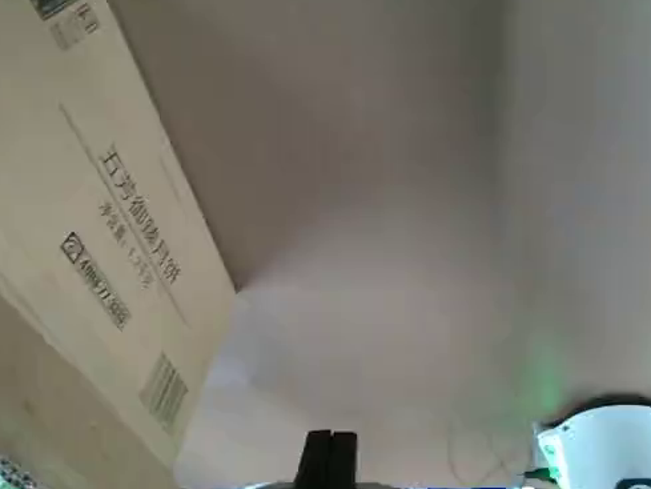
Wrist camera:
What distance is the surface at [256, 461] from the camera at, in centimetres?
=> 82.5
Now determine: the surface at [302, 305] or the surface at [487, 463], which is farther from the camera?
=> surface at [487, 463]
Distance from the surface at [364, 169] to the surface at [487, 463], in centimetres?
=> 52.8
